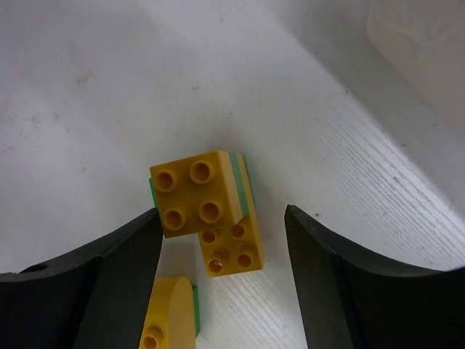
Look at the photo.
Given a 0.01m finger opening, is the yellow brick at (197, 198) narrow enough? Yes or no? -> no
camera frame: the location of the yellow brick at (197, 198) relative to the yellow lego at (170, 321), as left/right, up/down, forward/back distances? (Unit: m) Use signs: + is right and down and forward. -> +0.019, -0.067, -0.032
